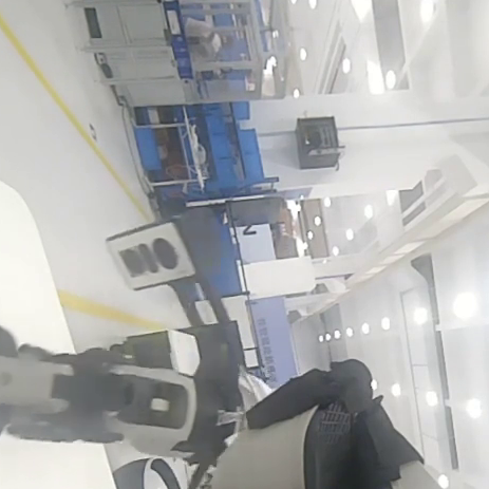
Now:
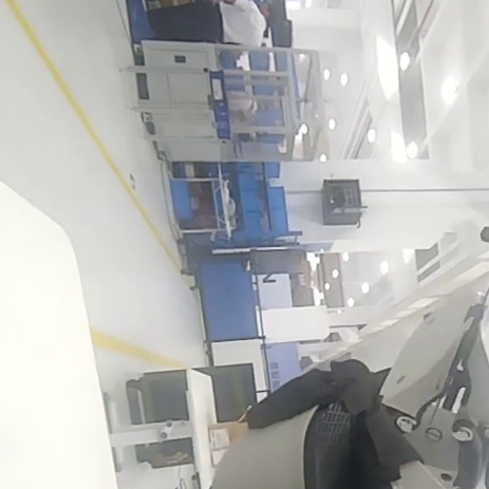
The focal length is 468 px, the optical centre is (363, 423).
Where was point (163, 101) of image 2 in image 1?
[116, 39]
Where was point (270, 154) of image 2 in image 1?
[238, 93]
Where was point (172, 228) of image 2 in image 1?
[141, 181]
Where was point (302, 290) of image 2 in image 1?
[284, 241]
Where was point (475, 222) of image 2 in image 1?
[460, 157]
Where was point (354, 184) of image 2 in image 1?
[329, 122]
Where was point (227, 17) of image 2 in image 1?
out of view
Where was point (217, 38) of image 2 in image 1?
out of view
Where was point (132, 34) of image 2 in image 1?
out of view
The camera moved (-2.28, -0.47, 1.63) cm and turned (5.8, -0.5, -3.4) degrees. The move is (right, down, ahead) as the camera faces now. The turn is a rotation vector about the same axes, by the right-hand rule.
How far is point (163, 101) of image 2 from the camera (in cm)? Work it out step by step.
Same point in image 1: (116, 39)
Lens distortion: small
Without the rotation = (116, 39) rotated by (-5.8, 0.5, 3.4) degrees = (159, 101)
Shift in x = 159 - 163 = -4 px, too small to triangulate
Estimated depth ~ 488.4 cm
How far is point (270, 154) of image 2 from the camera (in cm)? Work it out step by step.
Same point in image 1: (238, 93)
Lens distortion: small
Without the rotation = (238, 93) rotated by (-5.8, 0.5, 3.4) degrees = (267, 154)
Shift in x = 267 - 270 = -3 px, too small to triangulate
Estimated depth ~ 557.2 cm
